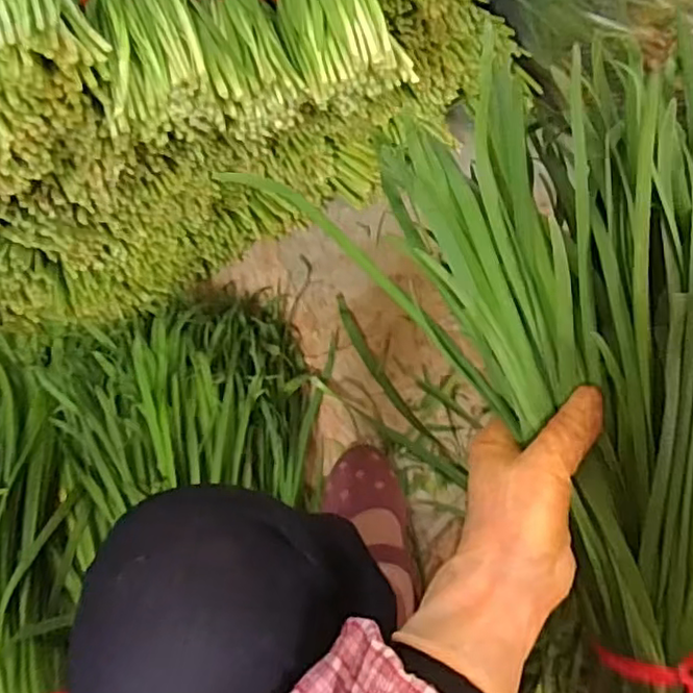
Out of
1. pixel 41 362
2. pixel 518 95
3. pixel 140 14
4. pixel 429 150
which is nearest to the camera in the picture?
pixel 429 150

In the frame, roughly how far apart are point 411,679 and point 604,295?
8.39 inches

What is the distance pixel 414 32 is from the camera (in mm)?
749

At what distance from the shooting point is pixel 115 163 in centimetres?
61.3

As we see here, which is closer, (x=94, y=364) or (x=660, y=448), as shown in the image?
(x=660, y=448)

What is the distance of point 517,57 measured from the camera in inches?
32.14

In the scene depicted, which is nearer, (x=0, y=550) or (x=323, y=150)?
(x=0, y=550)

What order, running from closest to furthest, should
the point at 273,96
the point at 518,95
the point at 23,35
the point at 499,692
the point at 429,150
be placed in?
the point at 499,692 < the point at 429,150 < the point at 23,35 < the point at 273,96 < the point at 518,95

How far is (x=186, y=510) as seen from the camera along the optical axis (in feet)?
1.16

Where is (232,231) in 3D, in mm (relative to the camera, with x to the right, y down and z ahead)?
(-145, -150, 839)

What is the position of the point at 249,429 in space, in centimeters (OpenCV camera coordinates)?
(-10.6, 9.0, 73.9)

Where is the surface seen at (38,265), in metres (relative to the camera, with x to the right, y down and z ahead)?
(-0.324, -0.088, 0.702)

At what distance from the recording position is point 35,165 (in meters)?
0.55

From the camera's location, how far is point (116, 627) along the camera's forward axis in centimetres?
34.0

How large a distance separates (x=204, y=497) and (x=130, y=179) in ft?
1.46

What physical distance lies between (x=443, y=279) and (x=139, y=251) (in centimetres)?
50.7

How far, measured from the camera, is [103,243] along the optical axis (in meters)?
0.74

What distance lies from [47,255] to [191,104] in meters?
0.27

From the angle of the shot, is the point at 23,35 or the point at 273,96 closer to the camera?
the point at 23,35

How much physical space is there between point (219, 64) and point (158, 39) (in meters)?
0.06

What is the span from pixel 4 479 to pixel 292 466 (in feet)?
0.94

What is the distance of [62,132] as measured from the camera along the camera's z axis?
1.754 feet

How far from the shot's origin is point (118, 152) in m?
0.59
